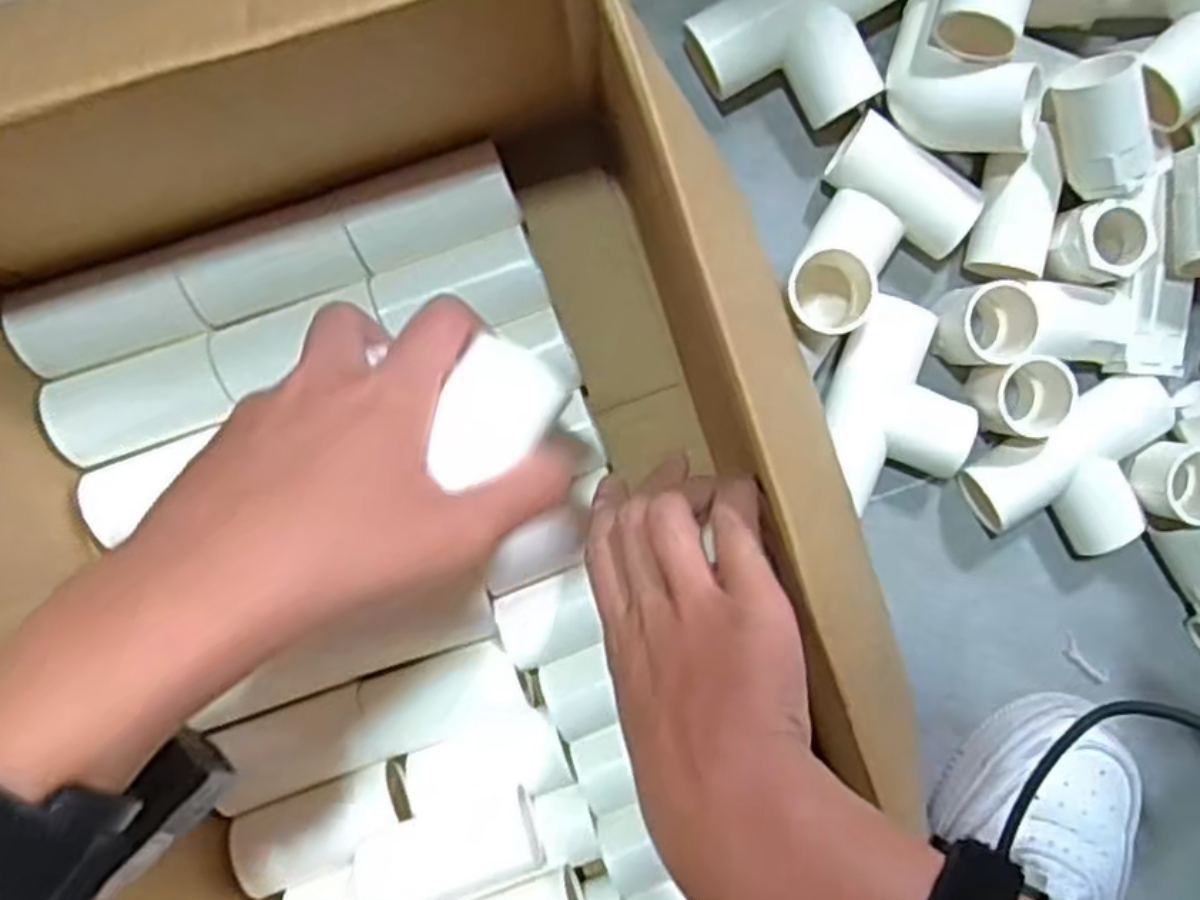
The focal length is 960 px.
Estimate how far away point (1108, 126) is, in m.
0.41
